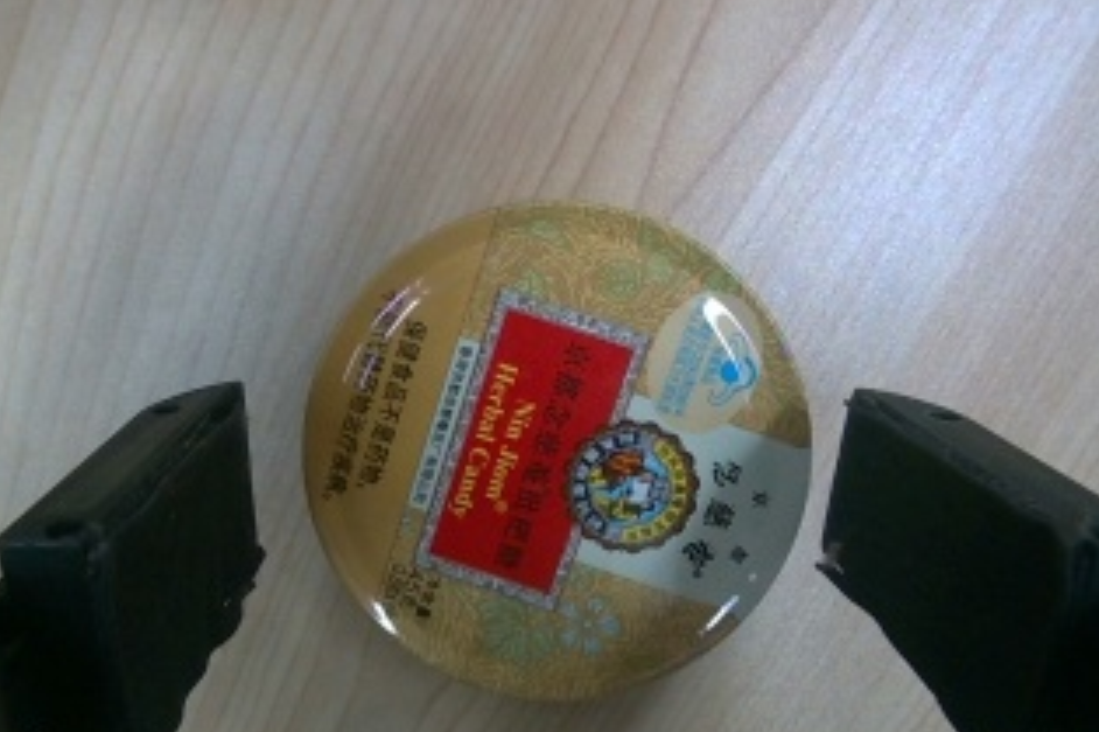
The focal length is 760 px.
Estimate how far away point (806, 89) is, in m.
0.118
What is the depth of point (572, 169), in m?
0.122
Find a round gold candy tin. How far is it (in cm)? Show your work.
Pixel: (558, 453)
Edges: (383, 275), (732, 624)
Apparent size = sqrt((732 - 383)^2 + (624 - 275)^2) = 494 px
Actual size ≈ 6.1 cm
Distance = focal length * actual size / apparent size = 760 * 6.1 / 494 = 9.4 cm
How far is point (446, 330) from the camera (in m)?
0.088
